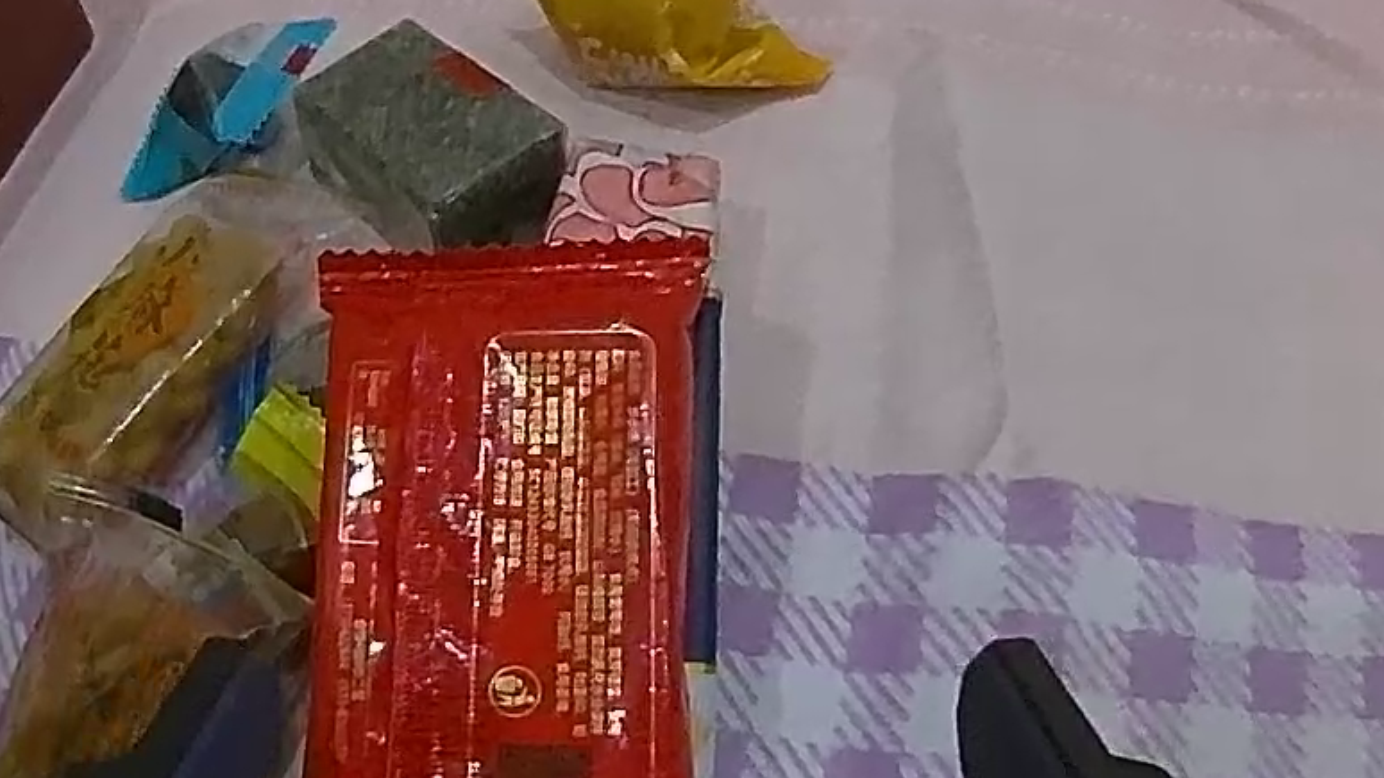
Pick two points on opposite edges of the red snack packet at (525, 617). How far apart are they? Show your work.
Real span ≈ 5.2 cm
Opposite edges: (317, 620), (682, 616)
Span in the image = sqrt((682 - 317)^2 + (620 - 616)^2) = 365 px
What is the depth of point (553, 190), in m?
0.229
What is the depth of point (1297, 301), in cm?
21.4
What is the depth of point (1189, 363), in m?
0.207
